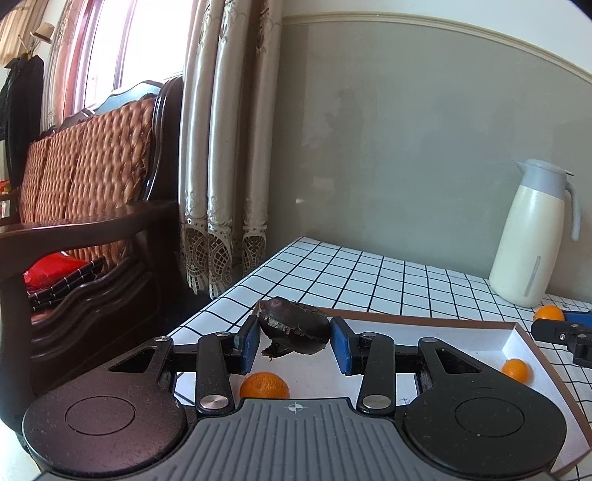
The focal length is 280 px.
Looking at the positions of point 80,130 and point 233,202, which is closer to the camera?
point 233,202

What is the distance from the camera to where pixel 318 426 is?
0.175 ft

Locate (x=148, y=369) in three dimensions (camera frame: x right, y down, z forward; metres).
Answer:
(-0.045, 0.034, 0.070)

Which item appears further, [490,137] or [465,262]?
[465,262]

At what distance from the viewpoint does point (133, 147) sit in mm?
595

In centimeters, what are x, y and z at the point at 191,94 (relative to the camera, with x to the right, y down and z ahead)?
(-22.9, -35.3, 49.9)

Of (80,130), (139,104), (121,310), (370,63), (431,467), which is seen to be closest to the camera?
(431,467)

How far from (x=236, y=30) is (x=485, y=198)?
63.6 cm

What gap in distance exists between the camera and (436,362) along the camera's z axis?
77 mm

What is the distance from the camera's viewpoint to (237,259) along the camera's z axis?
2.088 feet

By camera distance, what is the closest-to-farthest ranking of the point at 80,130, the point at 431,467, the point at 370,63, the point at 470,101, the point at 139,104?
1. the point at 431,467
2. the point at 470,101
3. the point at 370,63
4. the point at 139,104
5. the point at 80,130

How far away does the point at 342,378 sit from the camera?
0.25 metres

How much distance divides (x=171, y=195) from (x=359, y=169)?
1.470ft

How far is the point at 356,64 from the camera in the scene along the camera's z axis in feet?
1.63

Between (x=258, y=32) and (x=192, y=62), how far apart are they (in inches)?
6.47

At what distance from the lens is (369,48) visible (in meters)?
0.47

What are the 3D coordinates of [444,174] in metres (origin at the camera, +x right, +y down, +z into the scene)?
(0.312, -0.173, 0.505)

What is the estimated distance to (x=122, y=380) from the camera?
0.06m

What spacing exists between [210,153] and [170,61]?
26.51 inches

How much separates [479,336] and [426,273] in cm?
24.8

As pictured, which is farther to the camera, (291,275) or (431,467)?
(291,275)

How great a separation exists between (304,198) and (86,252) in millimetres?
685

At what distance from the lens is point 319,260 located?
1.733 ft
